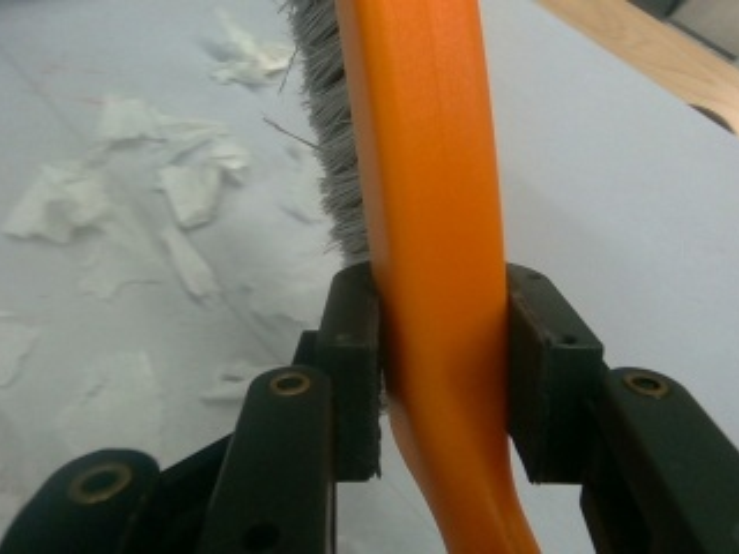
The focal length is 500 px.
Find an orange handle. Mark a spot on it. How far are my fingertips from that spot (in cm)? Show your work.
Where the fingertips would meet: at (431, 305), depth ≈ 11.2 cm
Orange handle: at (412, 40), depth ≈ 7.8 cm
Forward = object depth - fingertip depth = 7.8 - 11.2 = -3.4 cm
Right of the fingertips ≈ -0.6 cm
Down from the fingertips ≈ -4.3 cm
Distance = √(forward² + right² + down²) = √((-3.4)² + (-0.6)² + (-4.3)²) = 5.5 cm
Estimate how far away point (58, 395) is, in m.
0.20
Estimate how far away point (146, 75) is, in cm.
28.6
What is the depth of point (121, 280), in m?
0.22
